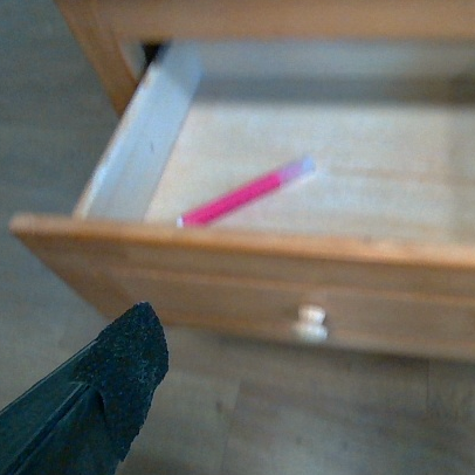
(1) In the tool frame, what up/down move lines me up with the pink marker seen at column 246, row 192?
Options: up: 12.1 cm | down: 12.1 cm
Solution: down: 12.1 cm
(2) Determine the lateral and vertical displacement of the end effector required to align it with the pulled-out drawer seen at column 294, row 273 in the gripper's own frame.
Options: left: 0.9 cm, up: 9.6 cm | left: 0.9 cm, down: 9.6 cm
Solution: left: 0.9 cm, down: 9.6 cm
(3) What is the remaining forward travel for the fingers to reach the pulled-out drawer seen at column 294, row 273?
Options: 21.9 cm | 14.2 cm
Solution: 14.2 cm
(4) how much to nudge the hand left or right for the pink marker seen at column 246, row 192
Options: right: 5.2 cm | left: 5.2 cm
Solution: left: 5.2 cm
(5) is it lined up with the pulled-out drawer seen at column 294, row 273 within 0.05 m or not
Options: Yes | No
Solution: No
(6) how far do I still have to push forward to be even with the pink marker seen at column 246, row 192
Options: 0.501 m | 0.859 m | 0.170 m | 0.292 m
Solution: 0.292 m
